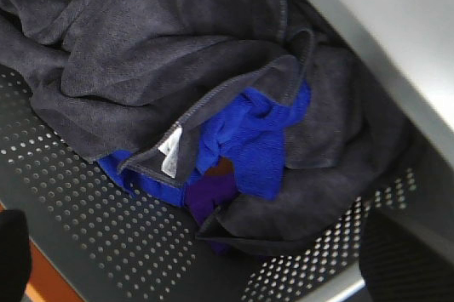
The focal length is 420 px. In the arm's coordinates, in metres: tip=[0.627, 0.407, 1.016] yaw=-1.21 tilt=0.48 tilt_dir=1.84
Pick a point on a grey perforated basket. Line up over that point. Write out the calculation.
Grey perforated basket: pixel (78, 215)
Going straight down, the gripper lands at: (325, 95)
Offset right in the image ≈ -0.180 m
Offset up in the image ≈ -0.116 m
Image right, in the arm's axes = (cos(yaw), sin(yaw)) = (cos(-1.21), sin(-1.21)) = (0.353, -0.936)
Image up, in the arm's axes = (-sin(yaw), cos(yaw)) = (0.936, 0.353)
Move = offset right · image right + offset up · image up = -0.180 · (0.353, -0.936) + (-0.116) · (0.936, 0.353) = (-0.172, 0.128) m
Goal = tip + move = (0.627, 0.407) + (-0.172, 0.128) = (0.455, 0.535) m
Length of the move = √((-0.172)² + 0.128²) = 0.214 m
Lined up to begin with (within 0.02 m)? 0.214 ≥ 0.02, so no
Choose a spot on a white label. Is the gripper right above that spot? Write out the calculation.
White label: pixel (170, 152)
Going straight down, the gripper lands at: (325, 95)
Offset right in the image ≈ -0.097 m
Offset up in the image ≈ -0.046 m
Image right, in the arm's axes = (cos(yaw), sin(yaw)) = (cos(-1.21), sin(-1.21)) = (0.353, -0.936)
Image up, in the arm's axes = (-sin(yaw), cos(yaw)) = (0.936, 0.353)
Move = offset right · image right + offset up · image up = -0.097 · (0.353, -0.936) + (-0.046) · (0.936, 0.353) = (-0.077, 0.075) m
Goal = tip + move = (0.627, 0.407) + (-0.077, 0.075) = (0.550, 0.482) m
Length of the move = √((-0.077)² + 0.075²) = 0.107 m
Lined up (within 0.02 m)? 0.107 ≥ 0.02, so no
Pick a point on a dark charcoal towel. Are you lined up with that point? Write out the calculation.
Dark charcoal towel: pixel (156, 54)
Going straight down, the gripper lands at: (325, 95)
Offset right in the image ≈ -0.123 m
Offset up in the image ≈ 0.022 m
Image right, in the arm's axes = (cos(yaw), sin(yaw)) = (cos(-1.21), sin(-1.21)) = (0.353, -0.936)
Image up, in the arm's axes = (-sin(yaw), cos(yaw)) = (0.936, 0.353)
Move = offset right · image right + offset up · image up = -0.123 · (0.353, -0.936) + 0.022 · (0.936, 0.353) = (-0.023, 0.123) m
Goal = tip + move = (0.627, 0.407) + (-0.023, 0.123) = (0.604, 0.530) m
Length of the move = √((-0.023)² + 0.123²) = 0.125 m
Lined up (within 0.02 m)? 0.125 ≥ 0.02, so no
